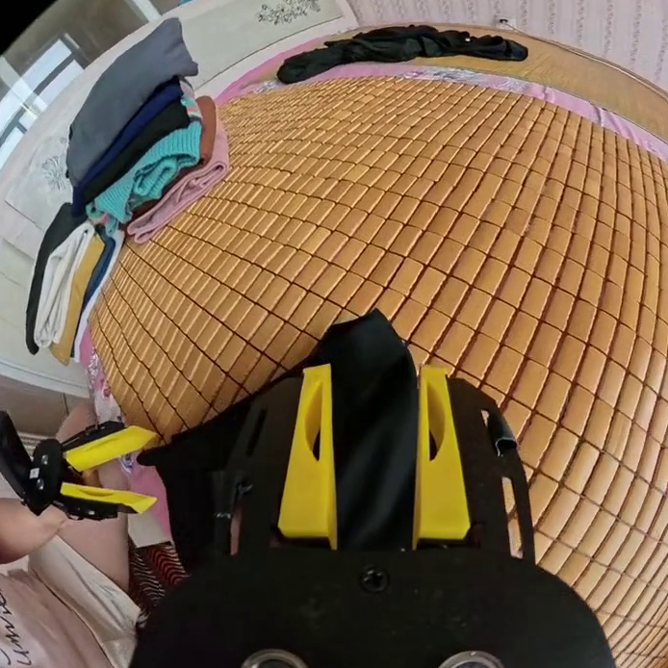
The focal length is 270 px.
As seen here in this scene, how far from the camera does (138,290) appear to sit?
17.30 inches

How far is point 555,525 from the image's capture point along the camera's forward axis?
5.01 inches

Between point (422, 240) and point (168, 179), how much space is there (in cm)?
45.7

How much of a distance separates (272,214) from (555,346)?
382 millimetres

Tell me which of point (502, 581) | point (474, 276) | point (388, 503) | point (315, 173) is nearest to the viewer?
point (502, 581)

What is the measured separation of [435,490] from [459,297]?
0.690ft

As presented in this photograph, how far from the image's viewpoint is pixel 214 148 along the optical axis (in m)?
0.462

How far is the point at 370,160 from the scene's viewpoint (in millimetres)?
352

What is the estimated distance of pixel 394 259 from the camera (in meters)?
0.273

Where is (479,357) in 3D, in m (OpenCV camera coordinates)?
(0.123, 0.018, 0.205)

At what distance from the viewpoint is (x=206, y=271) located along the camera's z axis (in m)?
0.369

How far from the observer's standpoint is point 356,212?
317 millimetres

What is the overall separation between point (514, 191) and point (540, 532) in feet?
1.175

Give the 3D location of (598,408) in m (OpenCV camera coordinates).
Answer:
(0.219, 0.056, 0.148)

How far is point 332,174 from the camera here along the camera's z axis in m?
0.363

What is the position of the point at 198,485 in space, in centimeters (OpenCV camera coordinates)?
(-15.2, 15.6, 24.5)

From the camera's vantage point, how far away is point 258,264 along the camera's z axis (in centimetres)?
33.5

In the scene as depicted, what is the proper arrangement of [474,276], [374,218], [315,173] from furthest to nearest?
[315,173], [374,218], [474,276]

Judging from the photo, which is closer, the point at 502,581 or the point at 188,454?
the point at 502,581

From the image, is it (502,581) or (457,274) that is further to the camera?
(457,274)

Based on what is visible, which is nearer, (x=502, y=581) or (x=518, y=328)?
(x=502, y=581)

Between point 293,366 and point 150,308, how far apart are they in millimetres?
304

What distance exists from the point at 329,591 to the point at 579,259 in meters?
0.328
